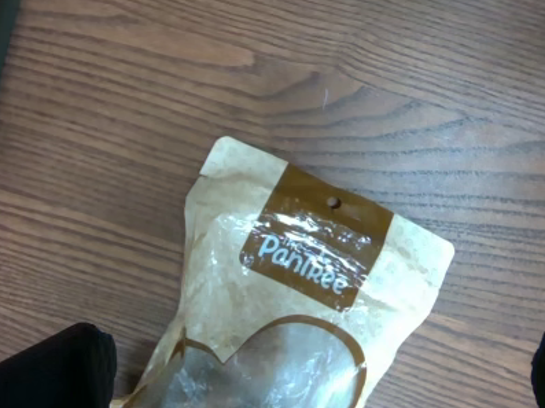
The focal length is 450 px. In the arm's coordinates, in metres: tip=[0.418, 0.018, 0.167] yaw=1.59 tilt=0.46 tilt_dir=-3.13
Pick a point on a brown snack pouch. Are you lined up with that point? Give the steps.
Brown snack pouch: at (315, 271)
Where the gripper would land: (315, 254)
Gap right in the image ≈ 0.000 m
Gap up in the image ≈ -0.010 m
Image right, in the arm's axes = (cos(yaw), sin(yaw)) = (cos(1.59), sin(1.59)) = (-0.019, 1.000)
Image up, in the arm's axes = (-sin(yaw), cos(yaw)) = (-1.000, -0.019)
Move = gap right × image right + gap up × image up = 0.000 × (-0.019, 1.000) + (-0.010) × (-1.000, -0.019) = (0.010, 0.000) m
New position = tip + move = (0.418, 0.018) + (0.010, 0.000) = (0.428, 0.018) m
Length of the move = √(0.010² + 0.000²) = 0.010 m
Lined up (within 0.02 m)? 0.010 < 0.02, so yes
